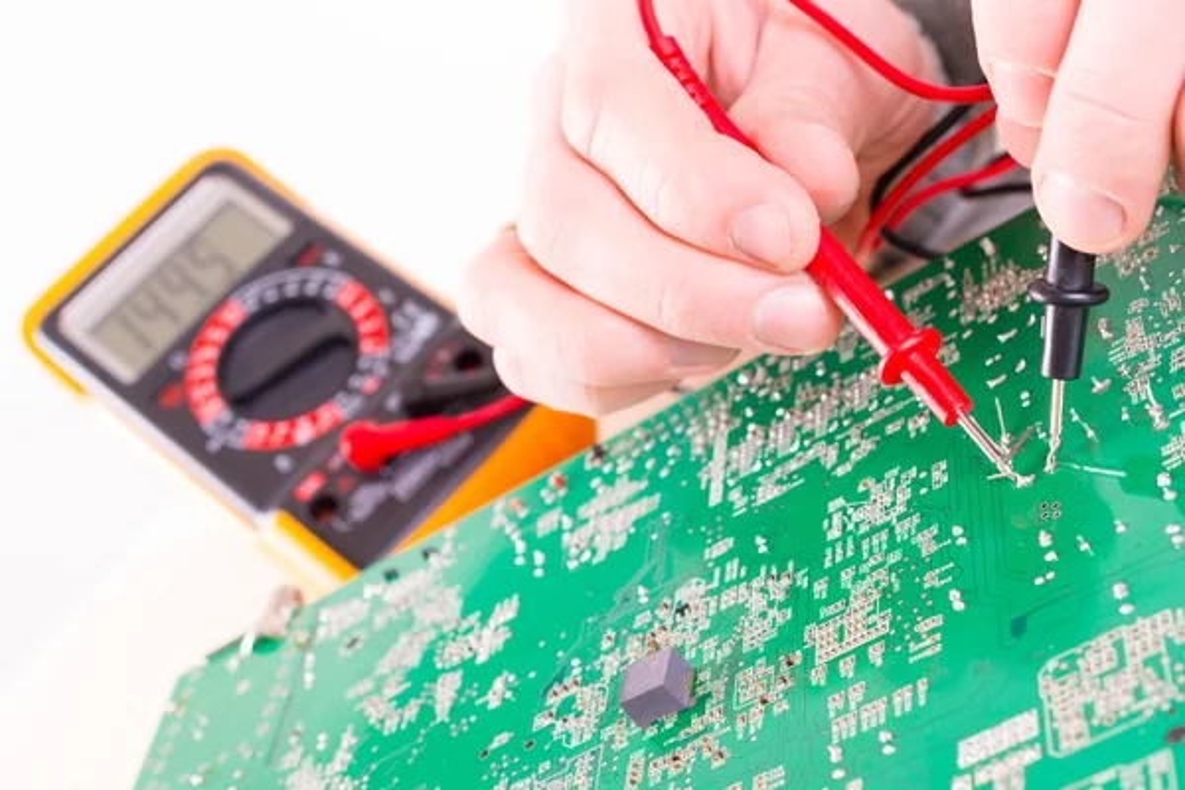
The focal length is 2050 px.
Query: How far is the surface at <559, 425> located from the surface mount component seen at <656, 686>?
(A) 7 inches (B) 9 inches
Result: (A)
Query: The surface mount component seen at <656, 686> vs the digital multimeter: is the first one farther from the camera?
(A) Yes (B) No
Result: (B)
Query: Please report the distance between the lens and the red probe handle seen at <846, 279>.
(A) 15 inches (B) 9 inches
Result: (A)
